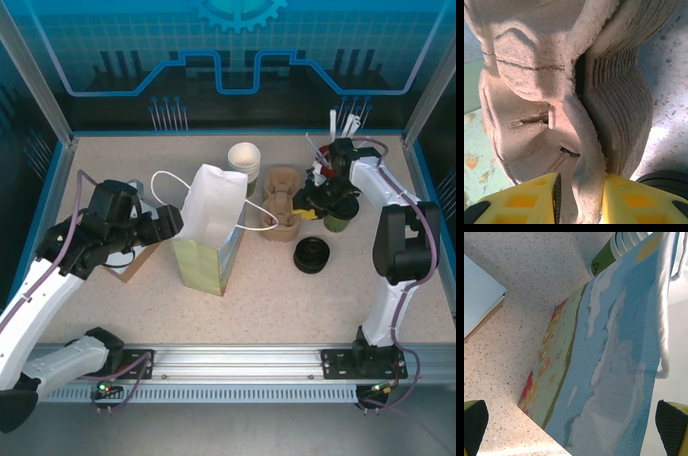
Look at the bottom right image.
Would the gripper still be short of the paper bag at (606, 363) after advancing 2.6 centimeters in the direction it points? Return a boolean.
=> true
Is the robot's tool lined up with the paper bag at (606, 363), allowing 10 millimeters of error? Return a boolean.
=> false
